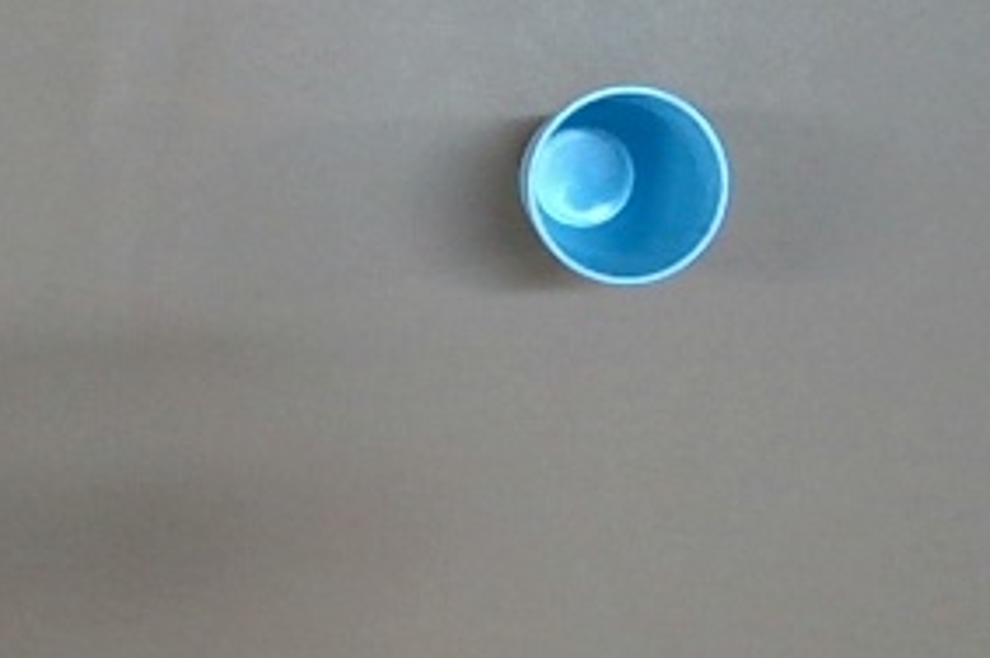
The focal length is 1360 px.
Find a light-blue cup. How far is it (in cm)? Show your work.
Position in the image: (624, 180)
Edge pixels: (556, 255), (697, 114)
Apparent span = √((697 − 556)² + (255 − 114)²) = 199 px
Actual span ≈ 9.0 cm
Depth = focal length × actual span ÷ apparent span = 1360 × 9.0 ÷ 199 = 61.5 cm
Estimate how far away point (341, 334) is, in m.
0.646
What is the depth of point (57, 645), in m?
0.667
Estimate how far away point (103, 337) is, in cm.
64.9
